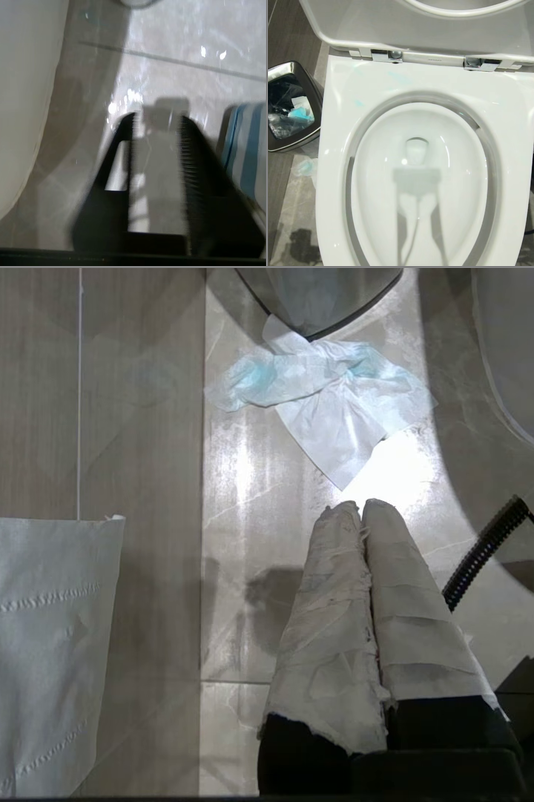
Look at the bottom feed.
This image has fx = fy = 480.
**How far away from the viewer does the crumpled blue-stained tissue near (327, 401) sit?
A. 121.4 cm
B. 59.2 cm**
B.

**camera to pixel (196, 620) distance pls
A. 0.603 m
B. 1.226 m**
A.

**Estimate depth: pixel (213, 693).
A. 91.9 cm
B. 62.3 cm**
B.

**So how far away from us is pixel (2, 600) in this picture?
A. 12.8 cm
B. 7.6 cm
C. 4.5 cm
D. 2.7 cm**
A.

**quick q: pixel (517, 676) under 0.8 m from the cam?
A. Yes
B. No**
A.

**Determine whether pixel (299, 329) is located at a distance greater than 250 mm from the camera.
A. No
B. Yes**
B.

